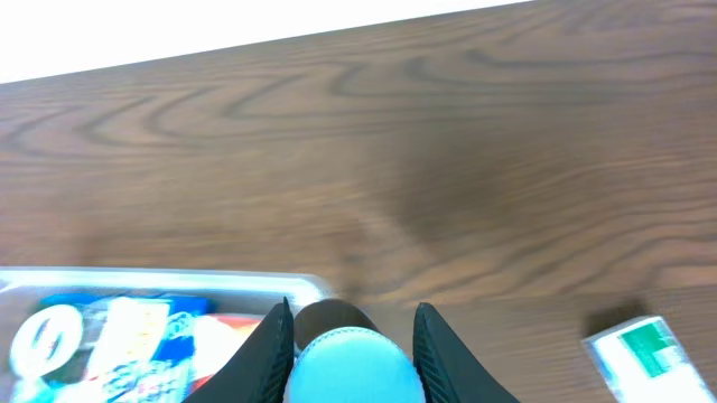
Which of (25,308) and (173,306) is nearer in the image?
(173,306)

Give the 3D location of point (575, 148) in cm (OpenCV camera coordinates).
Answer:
(22.6, -5.3, 37.0)

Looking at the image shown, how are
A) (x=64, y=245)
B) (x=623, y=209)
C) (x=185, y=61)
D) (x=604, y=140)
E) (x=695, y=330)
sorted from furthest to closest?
(x=185, y=61), (x=64, y=245), (x=604, y=140), (x=623, y=209), (x=695, y=330)

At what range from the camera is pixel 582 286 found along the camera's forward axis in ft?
1.064

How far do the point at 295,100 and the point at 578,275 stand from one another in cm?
35.2

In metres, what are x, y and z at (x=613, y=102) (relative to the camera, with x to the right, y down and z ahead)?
(0.274, -0.103, 0.382)

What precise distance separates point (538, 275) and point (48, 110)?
0.634 meters

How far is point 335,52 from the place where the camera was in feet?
1.490

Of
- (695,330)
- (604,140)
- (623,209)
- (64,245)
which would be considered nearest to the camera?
(695,330)

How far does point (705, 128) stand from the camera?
14.14 inches

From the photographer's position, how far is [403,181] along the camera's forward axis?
15.09 inches

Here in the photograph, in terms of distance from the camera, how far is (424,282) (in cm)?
34.5

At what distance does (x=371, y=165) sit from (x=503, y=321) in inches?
7.87

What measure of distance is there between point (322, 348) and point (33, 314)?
39.0 centimetres

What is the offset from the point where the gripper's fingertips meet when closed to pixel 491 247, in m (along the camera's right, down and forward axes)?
(0.130, 0.011, 0.252)

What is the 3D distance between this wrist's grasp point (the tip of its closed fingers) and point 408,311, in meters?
0.258

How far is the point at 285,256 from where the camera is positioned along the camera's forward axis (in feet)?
1.222

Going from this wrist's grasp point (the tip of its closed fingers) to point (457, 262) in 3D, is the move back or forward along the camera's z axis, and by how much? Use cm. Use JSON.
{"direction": "forward", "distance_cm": 25.2}

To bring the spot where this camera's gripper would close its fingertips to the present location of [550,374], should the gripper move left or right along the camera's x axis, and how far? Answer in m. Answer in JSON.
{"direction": "right", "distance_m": 0.165}

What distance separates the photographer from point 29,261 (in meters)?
0.414

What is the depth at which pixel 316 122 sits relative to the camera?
423 mm

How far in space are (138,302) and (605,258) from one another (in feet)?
1.430

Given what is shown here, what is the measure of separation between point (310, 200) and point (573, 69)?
325 mm

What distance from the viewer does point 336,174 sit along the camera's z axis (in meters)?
0.397

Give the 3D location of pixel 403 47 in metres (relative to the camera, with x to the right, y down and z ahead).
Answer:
(0.059, -0.186, 0.443)

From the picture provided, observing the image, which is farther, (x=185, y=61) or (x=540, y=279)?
(x=185, y=61)
